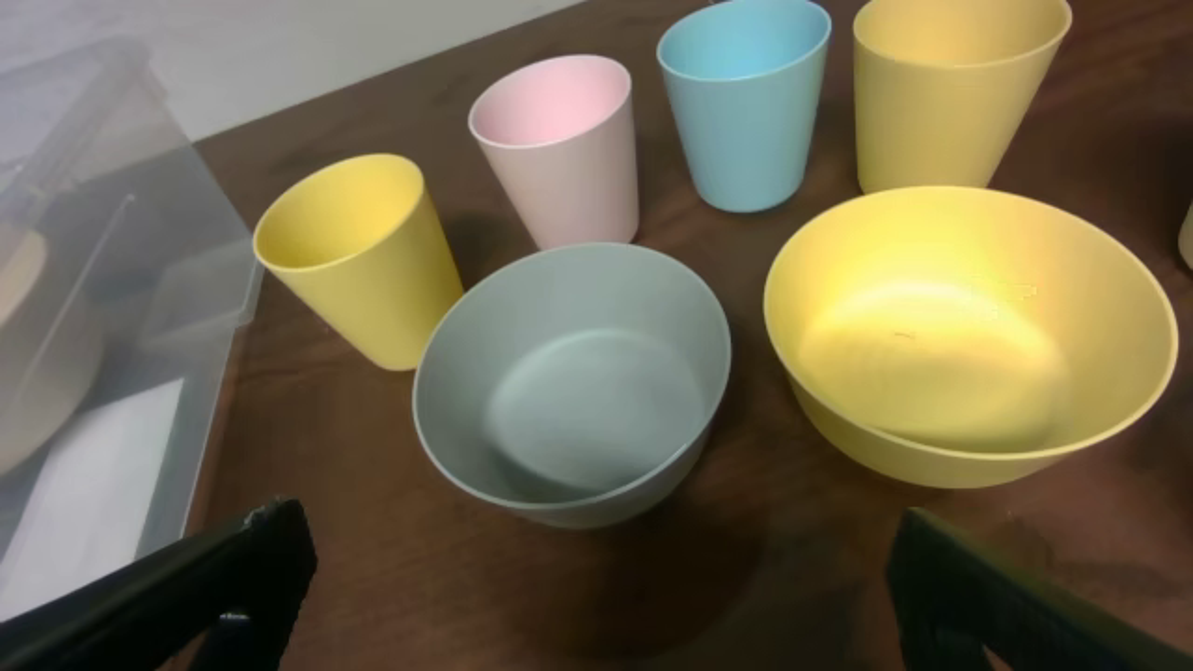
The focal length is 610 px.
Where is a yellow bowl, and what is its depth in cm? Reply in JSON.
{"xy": [972, 323], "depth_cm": 24.3}
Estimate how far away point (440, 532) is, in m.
0.24
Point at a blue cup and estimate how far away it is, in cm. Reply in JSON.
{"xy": [742, 47], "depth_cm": 30.1}
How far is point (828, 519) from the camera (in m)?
0.21
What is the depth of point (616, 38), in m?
0.48
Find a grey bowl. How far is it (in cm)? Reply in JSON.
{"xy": [573, 375], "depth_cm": 27.3}
